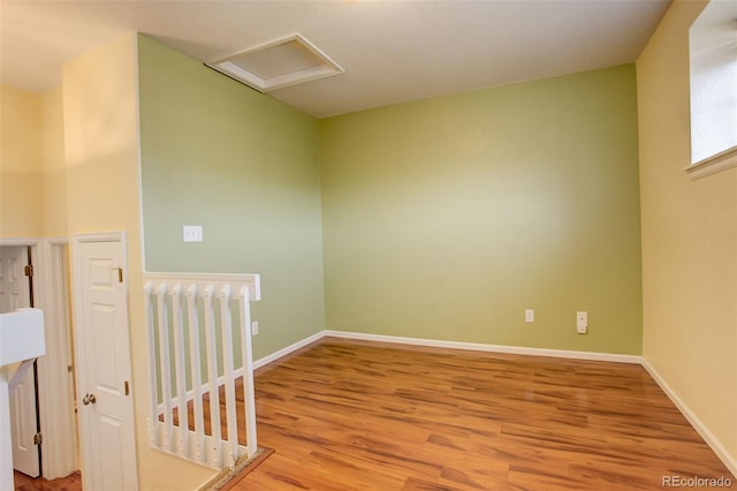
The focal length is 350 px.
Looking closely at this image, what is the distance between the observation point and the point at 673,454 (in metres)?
1.72

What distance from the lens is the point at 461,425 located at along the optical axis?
6.77 ft

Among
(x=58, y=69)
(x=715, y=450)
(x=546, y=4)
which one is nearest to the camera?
(x=715, y=450)

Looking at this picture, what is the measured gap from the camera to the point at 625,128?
9.30 ft

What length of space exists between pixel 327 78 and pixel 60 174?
2315 mm

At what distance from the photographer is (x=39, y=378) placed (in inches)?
116

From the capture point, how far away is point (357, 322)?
389 centimetres

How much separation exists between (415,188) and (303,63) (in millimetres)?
1524

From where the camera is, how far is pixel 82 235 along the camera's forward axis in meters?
2.47

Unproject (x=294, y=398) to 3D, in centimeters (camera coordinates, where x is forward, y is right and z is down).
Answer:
(252, -53, 109)

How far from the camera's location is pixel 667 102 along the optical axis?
2219 mm

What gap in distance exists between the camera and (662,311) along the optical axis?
240cm

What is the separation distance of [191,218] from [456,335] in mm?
2558

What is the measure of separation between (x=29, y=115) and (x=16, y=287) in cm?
145

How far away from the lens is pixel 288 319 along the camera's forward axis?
349 cm

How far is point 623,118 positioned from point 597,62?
0.49 metres

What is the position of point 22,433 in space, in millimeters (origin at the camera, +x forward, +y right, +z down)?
(2986, -2935, 1597)

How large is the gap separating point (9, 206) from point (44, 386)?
151 cm

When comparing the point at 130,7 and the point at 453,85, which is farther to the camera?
the point at 453,85

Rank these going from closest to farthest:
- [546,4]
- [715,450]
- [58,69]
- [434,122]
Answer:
[715,450]
[546,4]
[58,69]
[434,122]

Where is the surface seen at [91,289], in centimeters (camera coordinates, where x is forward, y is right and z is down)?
(248, -195, 31)

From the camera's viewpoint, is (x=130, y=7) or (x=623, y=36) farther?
(x=623, y=36)

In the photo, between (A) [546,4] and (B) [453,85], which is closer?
(A) [546,4]
